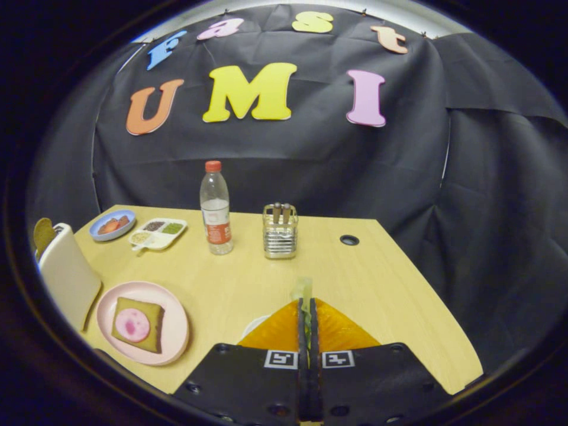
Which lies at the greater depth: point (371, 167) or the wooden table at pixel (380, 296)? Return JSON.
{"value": "point (371, 167)"}
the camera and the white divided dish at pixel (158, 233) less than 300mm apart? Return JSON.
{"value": false}
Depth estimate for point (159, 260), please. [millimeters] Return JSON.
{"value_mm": 377}
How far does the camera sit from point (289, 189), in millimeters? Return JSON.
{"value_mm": 756}
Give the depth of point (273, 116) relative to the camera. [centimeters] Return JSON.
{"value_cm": 64.5}
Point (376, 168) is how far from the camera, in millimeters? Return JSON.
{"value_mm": 699}
